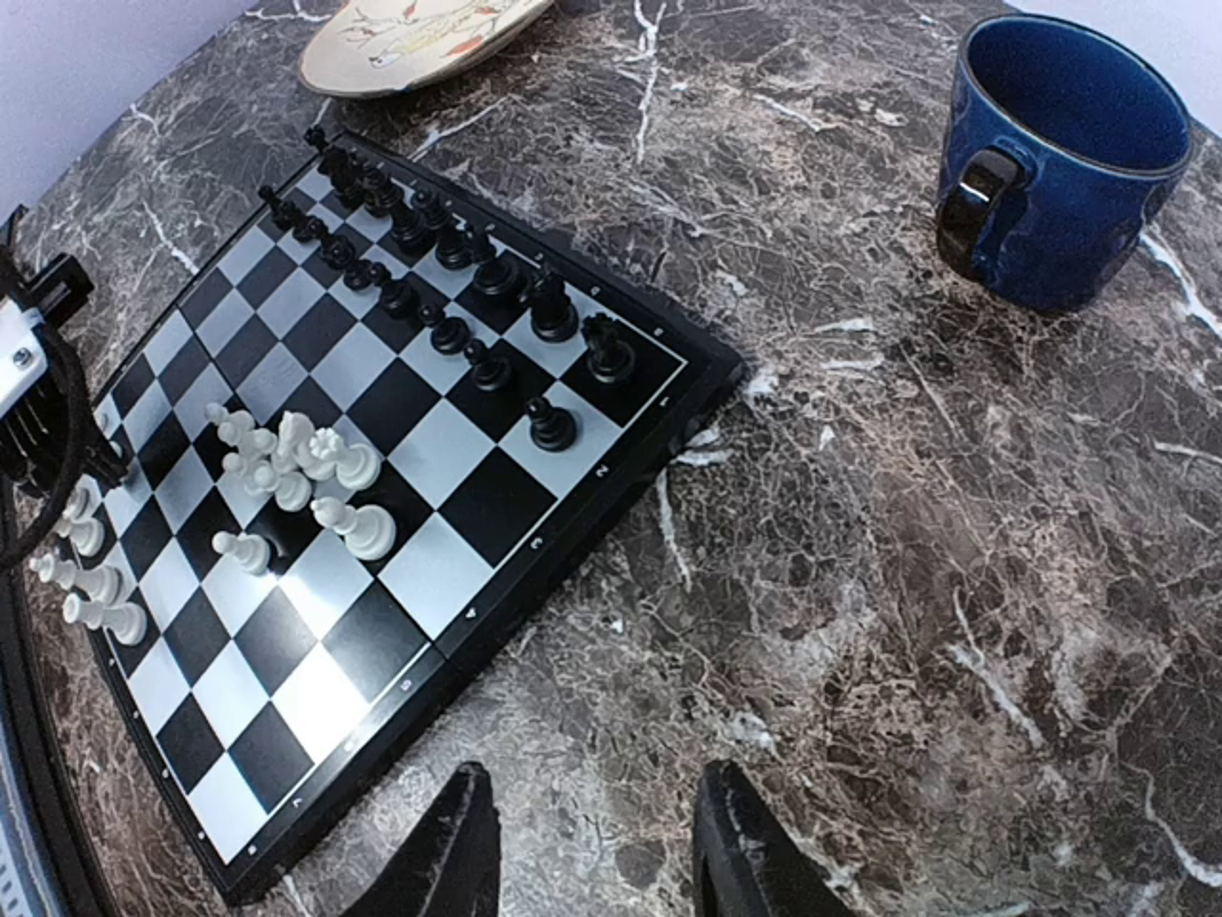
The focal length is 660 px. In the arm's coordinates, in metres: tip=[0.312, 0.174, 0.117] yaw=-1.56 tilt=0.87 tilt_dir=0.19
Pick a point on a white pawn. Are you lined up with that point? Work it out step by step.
White pawn: pixel (367, 526)
Going straight down, the gripper lands at: (669, 758)
Offset right in the image ≈ -0.098 m
Offset up in the image ≈ 0.076 m
Image right, in the arm's axes = (cos(yaw), sin(yaw)) = (cos(-1.56), sin(-1.56)) = (0.011, -1.000)
Image up, in the arm's axes = (-sin(yaw), cos(yaw)) = (1.000, 0.011)
Move = offset right × image right + offset up × image up = -0.098 × (0.011, -1.000) + 0.076 × (1.000, 0.011) = (0.075, 0.099) m
Goal = tip + move = (0.312, 0.174) + (0.075, 0.099) = (0.387, 0.273) m
Length of the move = √(0.075² + 0.099²) = 0.124 m
Lined up (within 0.02 m)? 0.124 ≥ 0.02, so no
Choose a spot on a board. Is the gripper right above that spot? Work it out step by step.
Board: pixel (273, 688)
Going straight down, the gripper lands at: (669, 758)
Offset right in the image ≈ -0.142 m
Offset up in the image ≈ 0.018 m
Image right, in the arm's axes = (cos(yaw), sin(yaw)) = (cos(-1.56), sin(-1.56)) = (0.011, -1.000)
Image up, in the arm's axes = (-sin(yaw), cos(yaw)) = (1.000, 0.011)
Move = offset right × image right + offset up × image up = -0.142 × (0.011, -1.000) + 0.018 × (1.000, 0.011) = (0.016, 0.142) m
Goal = tip + move = (0.312, 0.174) + (0.016, 0.142) = (0.328, 0.316) m
Length of the move = √(0.016² + 0.142²) = 0.143 m
Lined up (within 0.02 m)? 0.143 ≥ 0.02, so no
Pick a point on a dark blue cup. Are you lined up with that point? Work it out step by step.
Dark blue cup: pixel (1066, 151)
Going straight down, the gripper lands at: (669, 758)
Offset right in the image ≈ 0.138 m
Offset up in the image ≈ 0.149 m
Image right, in the arm's axes = (cos(yaw), sin(yaw)) = (cos(-1.56), sin(-1.56)) = (0.011, -1.000)
Image up, in the arm's axes = (-sin(yaw), cos(yaw)) = (1.000, 0.011)
Move = offset right × image right + offset up × image up = 0.138 × (0.011, -1.000) + 0.149 × (1.000, 0.011) = (0.151, -0.136) m
Goal = tip + move = (0.312, 0.174) + (0.151, -0.136) = (0.463, 0.038) m
Length of the move = √(0.151² + (-0.136)²) = 0.203 m
Lined up (within 0.02 m)? 0.203 ≥ 0.02, so no
